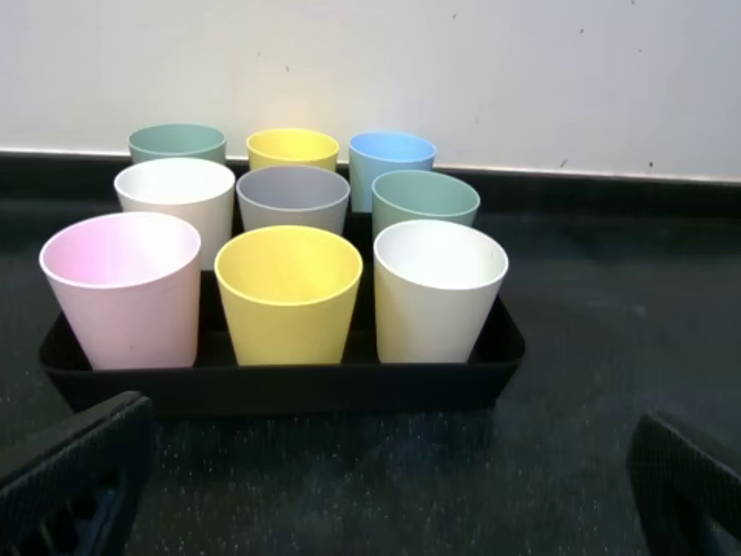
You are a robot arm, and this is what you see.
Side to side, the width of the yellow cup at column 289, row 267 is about 67 mm.
